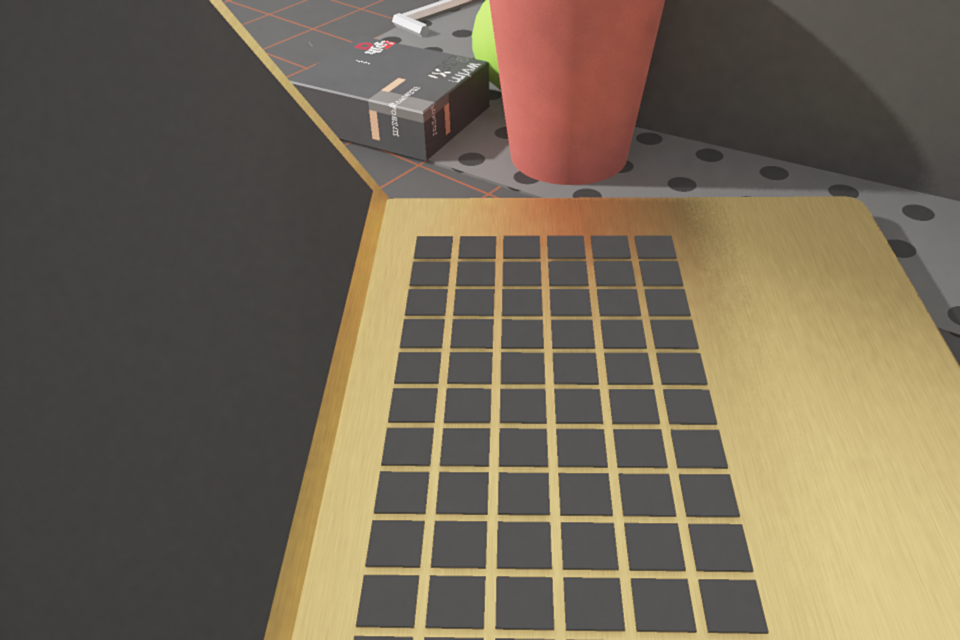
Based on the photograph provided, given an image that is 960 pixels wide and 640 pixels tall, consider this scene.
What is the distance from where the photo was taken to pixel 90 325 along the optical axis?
8.55 inches

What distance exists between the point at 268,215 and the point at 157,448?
0.375 feet

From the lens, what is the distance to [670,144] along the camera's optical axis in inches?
18.10

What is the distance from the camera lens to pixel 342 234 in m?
0.350

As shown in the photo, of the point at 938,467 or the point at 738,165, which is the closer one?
the point at 938,467

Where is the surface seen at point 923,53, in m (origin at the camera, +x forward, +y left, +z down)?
(0.381, -0.198, -0.119)

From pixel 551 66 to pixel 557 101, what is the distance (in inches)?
0.71

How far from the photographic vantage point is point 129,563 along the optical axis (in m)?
0.197

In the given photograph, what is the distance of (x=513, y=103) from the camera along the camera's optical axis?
414 millimetres

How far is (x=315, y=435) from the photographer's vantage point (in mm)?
278

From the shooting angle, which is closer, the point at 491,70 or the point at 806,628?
the point at 806,628

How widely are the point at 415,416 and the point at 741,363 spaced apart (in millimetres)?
119

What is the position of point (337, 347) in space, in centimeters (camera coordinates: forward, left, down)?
(31.2, 5.2, 1.0)

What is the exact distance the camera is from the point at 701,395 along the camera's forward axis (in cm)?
29.7

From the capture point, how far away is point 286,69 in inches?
21.72

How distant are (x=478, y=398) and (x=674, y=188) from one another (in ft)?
0.607

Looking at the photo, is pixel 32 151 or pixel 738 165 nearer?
pixel 32 151
